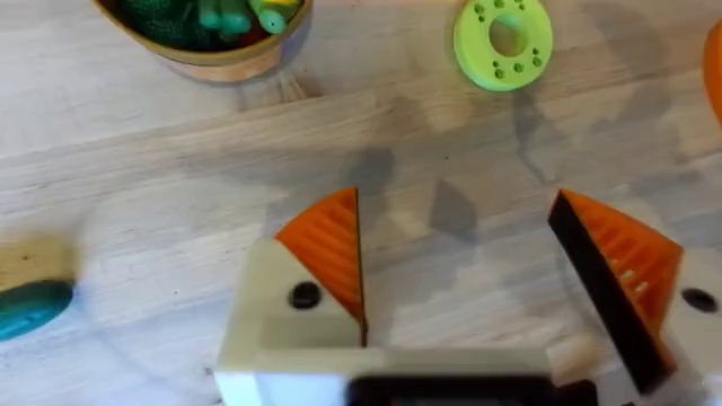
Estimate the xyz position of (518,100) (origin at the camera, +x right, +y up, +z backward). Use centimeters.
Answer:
(15.7, 10.4, -40.0)

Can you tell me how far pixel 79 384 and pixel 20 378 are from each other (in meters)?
0.040

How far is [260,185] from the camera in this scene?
1.137ft

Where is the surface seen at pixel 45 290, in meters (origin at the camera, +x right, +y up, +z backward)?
(-0.230, -0.061, -0.302)

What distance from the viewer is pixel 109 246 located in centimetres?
32.2

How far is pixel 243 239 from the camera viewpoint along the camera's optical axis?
1.118 ft

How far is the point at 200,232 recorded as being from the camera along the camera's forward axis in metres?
0.335

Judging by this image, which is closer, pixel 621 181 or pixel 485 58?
pixel 485 58

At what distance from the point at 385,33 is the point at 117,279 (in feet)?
1.017

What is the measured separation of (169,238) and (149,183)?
0.155ft

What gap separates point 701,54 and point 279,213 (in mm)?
486

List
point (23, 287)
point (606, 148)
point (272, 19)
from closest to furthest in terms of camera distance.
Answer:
1. point (272, 19)
2. point (23, 287)
3. point (606, 148)

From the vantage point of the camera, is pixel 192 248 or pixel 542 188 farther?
pixel 542 188

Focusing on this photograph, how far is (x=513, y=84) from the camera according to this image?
0.382 m

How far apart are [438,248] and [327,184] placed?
0.379ft

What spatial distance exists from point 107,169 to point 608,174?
1.508 ft

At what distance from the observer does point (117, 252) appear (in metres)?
0.322

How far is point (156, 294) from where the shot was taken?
32.5 centimetres

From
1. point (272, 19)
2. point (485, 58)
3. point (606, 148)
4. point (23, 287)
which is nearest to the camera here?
point (272, 19)

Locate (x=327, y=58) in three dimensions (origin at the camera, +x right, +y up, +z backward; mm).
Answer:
(-27, 133, -367)

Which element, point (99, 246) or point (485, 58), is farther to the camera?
point (485, 58)

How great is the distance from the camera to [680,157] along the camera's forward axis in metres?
0.432

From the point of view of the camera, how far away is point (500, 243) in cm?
38.5
